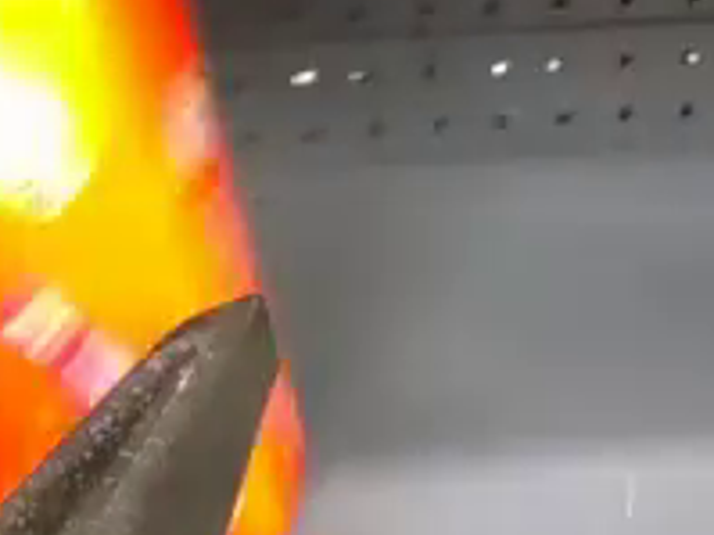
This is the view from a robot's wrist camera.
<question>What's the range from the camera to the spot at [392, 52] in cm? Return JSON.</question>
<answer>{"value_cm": 47.2}</answer>
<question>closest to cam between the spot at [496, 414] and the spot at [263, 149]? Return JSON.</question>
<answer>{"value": "spot at [496, 414]"}</answer>
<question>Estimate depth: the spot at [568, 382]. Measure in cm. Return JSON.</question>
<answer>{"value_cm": 37.8}</answer>
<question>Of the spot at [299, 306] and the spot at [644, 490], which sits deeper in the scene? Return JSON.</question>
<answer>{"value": "spot at [299, 306]"}</answer>
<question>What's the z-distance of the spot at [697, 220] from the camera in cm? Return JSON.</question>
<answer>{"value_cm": 43.1}</answer>
